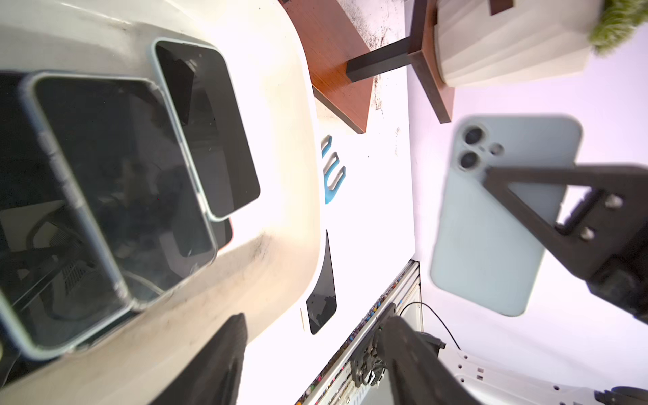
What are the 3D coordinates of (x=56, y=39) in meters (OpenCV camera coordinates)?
(-0.180, -0.103, 0.156)

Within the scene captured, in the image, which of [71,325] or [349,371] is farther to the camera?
[349,371]

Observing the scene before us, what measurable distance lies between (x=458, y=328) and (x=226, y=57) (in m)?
0.897

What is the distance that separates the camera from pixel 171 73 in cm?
19.3

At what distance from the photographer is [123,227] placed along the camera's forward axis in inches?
6.32

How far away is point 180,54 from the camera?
20.0 cm

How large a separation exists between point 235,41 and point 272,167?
0.440 ft

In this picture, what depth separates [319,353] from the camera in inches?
14.94

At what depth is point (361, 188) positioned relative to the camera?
0.465 m

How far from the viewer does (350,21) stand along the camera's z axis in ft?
1.289

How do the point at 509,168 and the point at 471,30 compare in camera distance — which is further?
the point at 471,30

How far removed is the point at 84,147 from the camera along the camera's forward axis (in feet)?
0.477

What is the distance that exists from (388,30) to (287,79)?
1.391ft

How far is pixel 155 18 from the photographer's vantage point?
19.7 centimetres

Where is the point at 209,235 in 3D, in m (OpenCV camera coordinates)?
(-0.102, 0.031, 0.213)

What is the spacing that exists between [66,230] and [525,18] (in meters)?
0.381

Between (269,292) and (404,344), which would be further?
(269,292)

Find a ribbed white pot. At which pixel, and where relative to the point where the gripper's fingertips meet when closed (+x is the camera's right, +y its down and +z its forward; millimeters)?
[508, 46], offset (183, -189, 124)
